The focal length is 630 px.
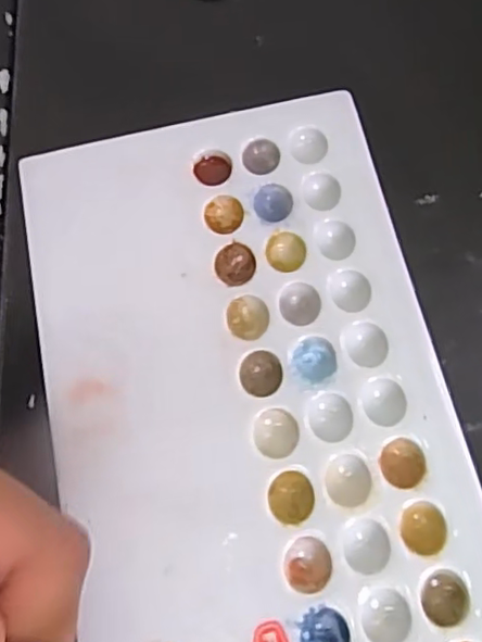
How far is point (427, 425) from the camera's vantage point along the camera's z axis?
0.157 m

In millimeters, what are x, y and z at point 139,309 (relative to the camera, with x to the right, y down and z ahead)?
(-25, -5, 164)

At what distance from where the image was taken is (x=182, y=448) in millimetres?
160

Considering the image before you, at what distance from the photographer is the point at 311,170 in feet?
0.543

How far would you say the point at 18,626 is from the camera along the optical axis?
12.1cm

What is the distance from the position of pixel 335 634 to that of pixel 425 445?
0.044 metres

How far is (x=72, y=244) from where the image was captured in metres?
0.166

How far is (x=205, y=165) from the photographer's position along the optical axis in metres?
0.167

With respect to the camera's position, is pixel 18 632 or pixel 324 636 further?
pixel 324 636

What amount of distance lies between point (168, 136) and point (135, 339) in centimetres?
5.4

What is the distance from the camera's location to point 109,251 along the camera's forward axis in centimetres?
16.5

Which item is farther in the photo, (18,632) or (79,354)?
(79,354)

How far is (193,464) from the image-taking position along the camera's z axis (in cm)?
16.0

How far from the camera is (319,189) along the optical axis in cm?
16.6

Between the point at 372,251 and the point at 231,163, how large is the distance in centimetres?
4.5

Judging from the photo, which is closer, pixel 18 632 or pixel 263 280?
pixel 18 632

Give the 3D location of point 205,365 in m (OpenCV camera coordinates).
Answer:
(-0.008, 0.009, 0.161)

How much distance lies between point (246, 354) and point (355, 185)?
2.05 inches

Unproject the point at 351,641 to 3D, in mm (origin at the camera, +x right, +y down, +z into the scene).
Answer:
(24, 64, 154)

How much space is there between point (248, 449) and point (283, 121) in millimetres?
84

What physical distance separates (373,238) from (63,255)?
80 millimetres
